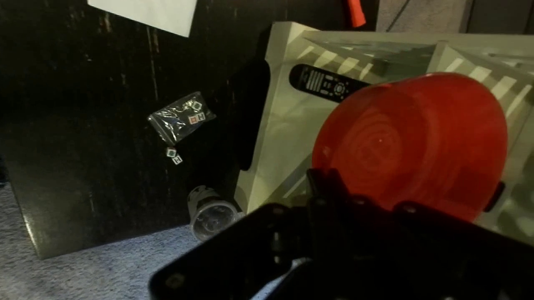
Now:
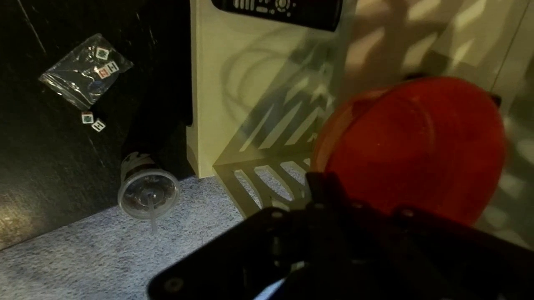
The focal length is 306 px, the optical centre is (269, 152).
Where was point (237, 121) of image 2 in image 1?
[285, 173]
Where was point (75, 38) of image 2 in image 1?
[180, 92]
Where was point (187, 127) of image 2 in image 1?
[241, 171]
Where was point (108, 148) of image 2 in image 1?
[177, 179]
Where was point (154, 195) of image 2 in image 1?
[218, 222]
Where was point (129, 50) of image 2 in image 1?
[214, 105]
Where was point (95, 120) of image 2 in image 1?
[176, 155]
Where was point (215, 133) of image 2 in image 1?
[267, 180]
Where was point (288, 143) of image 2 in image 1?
hidden
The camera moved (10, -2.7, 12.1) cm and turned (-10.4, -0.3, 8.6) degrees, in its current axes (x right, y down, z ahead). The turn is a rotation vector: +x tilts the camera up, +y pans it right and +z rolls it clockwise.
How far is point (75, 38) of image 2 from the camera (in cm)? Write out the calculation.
Same point in image 1: (180, 92)
Lens distortion: small
With the camera's turn undone = (180, 92) rotated by (10.4, 0.3, -8.6) degrees = (165, 47)
Disparity in x = 165 − 75 = 90 px
Pixels from centre = 165 − 269 = -104 px
Depth = (focal length × move right − pixels from centre × move ahead) ÷ disparity = (306 × 10 − (-104) × 12.1) ÷ 90 = (3060 − (-1258.4)) ÷ 90 = 4318.4 ÷ 90 = 48.0 cm
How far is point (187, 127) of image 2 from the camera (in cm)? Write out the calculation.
Same point in image 1: (241, 171)
Lens distortion: small
With the camera's turn undone = (241, 171) rotated by (10.4, 0.3, -8.6) degrees = (241, 119)
Disparity in x = 241 − 187 = 54 px
Pixels from centre = 241 − 269 = -28 px
Depth = (focal length × move right − pixels from centre × move ahead) ÷ disparity = (306 × 10 − (-28) × 12.1) ÷ 54 = (3060 − (-338.8)) ÷ 54 = 3398.8 ÷ 54 = 62.9 cm
